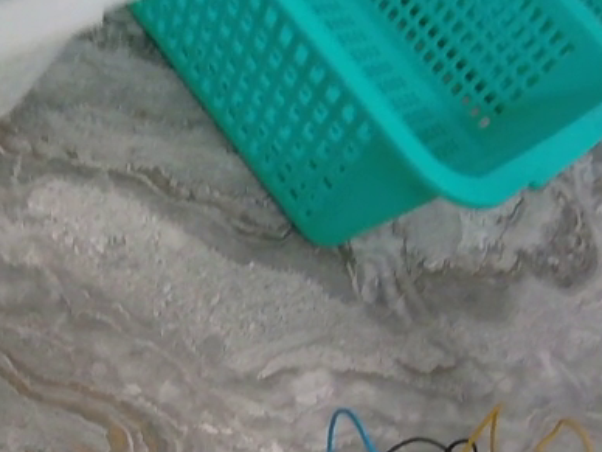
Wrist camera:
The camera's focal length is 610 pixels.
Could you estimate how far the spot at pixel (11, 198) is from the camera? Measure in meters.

0.249 m

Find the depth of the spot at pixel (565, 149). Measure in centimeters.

28.6 cm

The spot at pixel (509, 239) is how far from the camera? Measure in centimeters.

41.6 cm

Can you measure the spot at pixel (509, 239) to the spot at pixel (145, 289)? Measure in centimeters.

26.2 cm

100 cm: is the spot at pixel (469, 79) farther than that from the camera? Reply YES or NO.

NO

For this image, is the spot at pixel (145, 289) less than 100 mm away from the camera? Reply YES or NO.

NO

